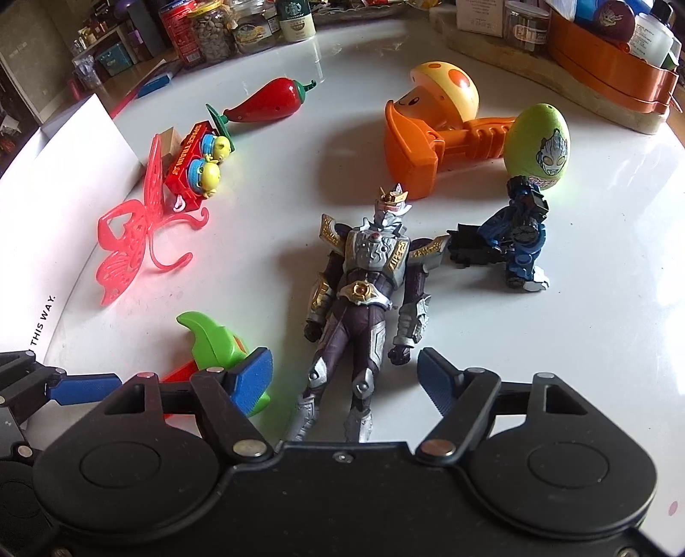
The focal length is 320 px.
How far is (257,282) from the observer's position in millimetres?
206

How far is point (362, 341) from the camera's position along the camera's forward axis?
0.156m

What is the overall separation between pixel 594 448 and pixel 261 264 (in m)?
0.206

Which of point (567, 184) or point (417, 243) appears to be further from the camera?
point (567, 184)

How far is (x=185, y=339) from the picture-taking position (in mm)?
194

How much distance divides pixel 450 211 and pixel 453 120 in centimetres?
7.6

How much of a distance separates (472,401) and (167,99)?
23.52 inches

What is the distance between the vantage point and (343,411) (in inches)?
6.23

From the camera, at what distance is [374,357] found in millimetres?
153

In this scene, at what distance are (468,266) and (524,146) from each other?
0.301ft

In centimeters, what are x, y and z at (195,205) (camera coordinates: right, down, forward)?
(-12.9, -6.4, 24.7)

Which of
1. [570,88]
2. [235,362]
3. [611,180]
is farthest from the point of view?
[570,88]

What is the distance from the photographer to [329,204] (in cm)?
22.9

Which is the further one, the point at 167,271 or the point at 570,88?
the point at 570,88

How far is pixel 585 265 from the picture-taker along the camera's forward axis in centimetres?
17.4

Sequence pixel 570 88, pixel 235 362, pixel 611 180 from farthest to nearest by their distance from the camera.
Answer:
pixel 570 88, pixel 611 180, pixel 235 362

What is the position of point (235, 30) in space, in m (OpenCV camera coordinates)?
(-0.192, -0.431, 0.403)

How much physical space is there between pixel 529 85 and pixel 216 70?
49.4 cm

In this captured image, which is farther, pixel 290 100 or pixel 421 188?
pixel 290 100

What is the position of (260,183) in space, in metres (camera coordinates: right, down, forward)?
(-0.073, -0.082, 0.255)

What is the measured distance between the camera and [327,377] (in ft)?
0.502

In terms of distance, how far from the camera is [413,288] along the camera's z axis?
0.556 feet

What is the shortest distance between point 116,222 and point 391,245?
0.292 metres
